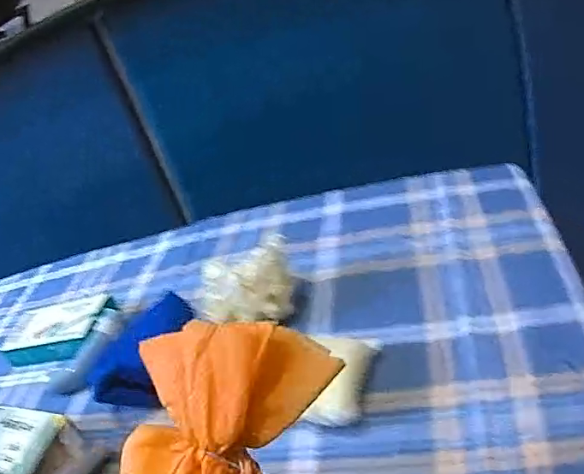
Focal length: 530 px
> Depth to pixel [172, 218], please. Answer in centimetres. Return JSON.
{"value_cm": 66.2}
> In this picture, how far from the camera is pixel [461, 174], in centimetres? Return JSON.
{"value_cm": 41.5}
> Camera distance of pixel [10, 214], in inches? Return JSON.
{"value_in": 24.7}
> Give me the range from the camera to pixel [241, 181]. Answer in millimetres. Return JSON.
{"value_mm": 646}
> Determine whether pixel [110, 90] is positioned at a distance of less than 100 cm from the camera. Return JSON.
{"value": true}
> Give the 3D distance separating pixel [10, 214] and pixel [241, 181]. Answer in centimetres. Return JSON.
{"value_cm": 30.8}
